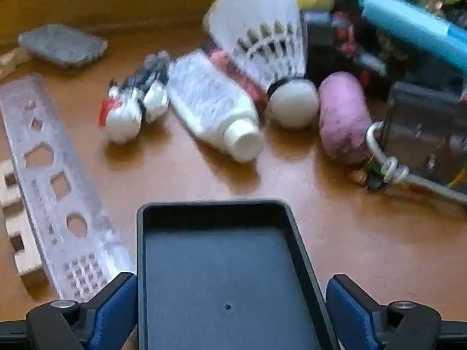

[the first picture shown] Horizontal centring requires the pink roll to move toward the left.
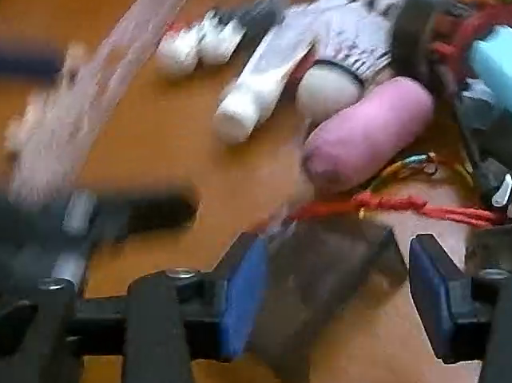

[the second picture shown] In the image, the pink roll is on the right.
